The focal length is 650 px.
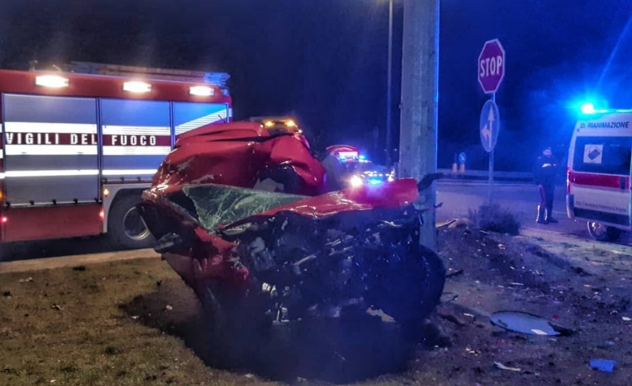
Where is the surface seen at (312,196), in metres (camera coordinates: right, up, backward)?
(-0.03, -0.03, -5.31)

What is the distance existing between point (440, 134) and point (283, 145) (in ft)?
135

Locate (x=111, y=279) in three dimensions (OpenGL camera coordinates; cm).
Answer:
(-237, -101, -753)

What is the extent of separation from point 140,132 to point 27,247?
8.36ft

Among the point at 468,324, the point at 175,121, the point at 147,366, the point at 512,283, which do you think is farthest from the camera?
the point at 175,121

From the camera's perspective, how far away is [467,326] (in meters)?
5.86

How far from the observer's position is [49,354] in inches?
203

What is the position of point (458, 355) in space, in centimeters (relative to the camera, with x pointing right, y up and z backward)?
(114, -130, -518)

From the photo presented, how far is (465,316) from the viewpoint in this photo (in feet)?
20.1

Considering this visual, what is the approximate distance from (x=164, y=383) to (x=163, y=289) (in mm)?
2744

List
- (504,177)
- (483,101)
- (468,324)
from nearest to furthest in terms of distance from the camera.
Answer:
(468,324), (504,177), (483,101)

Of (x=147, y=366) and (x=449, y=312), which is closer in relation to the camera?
(x=147, y=366)

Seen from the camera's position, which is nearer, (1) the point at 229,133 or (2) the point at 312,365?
(2) the point at 312,365

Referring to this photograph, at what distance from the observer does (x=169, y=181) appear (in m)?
6.38

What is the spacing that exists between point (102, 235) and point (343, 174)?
19.5 feet

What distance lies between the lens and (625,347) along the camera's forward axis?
17.7 ft

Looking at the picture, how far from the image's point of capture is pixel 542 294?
7004 millimetres

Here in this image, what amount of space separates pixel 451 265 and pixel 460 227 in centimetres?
163

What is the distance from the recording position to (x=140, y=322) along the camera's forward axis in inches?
239

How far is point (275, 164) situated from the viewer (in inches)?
229

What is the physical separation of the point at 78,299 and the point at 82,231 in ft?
9.00

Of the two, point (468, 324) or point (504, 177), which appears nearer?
point (468, 324)

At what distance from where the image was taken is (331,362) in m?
4.92
